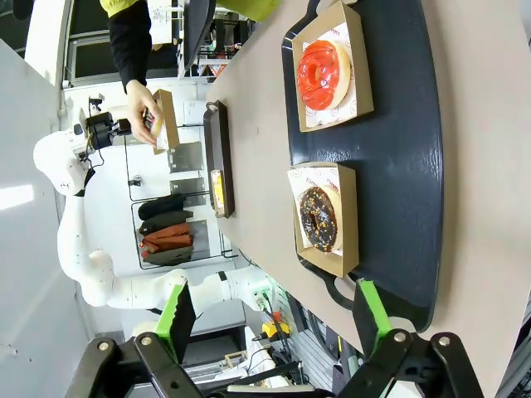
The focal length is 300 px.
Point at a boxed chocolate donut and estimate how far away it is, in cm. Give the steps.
Pixel: (323, 186)
Endpoints: (321, 163), (326, 270)
Size in pixels = √((326 − 321)² + (270 − 163)²) = 107 px
Real size ≈ 15.0 cm
Depth = focal length × real size ÷ size in pixels = 300 × 15.0 ÷ 107 = 42.1 cm
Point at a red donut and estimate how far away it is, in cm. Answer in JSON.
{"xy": [323, 70], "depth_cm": 33.3}
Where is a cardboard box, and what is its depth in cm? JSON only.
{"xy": [338, 14], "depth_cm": 29.6}
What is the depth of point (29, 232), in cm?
251.0
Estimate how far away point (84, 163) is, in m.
0.696
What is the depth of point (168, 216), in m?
4.131
